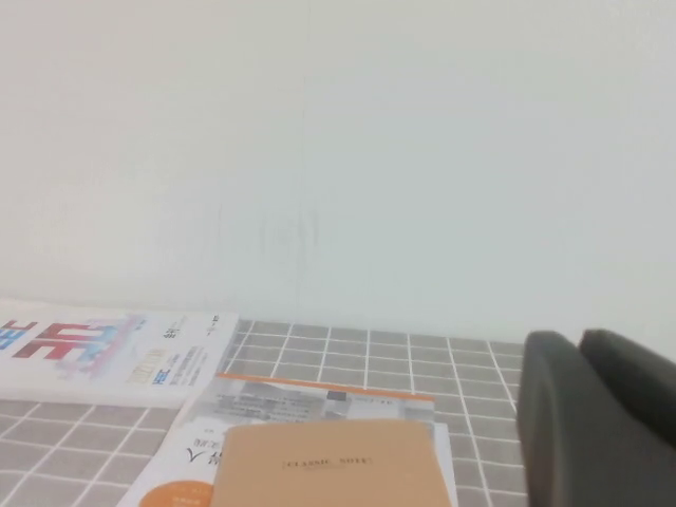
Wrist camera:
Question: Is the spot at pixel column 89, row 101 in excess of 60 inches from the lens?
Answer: No

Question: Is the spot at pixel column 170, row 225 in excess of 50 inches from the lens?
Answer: No

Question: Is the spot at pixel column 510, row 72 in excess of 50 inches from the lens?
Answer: No

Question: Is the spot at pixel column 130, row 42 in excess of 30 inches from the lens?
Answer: No

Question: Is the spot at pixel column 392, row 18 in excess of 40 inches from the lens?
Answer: No

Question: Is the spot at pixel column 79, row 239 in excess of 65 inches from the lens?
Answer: No

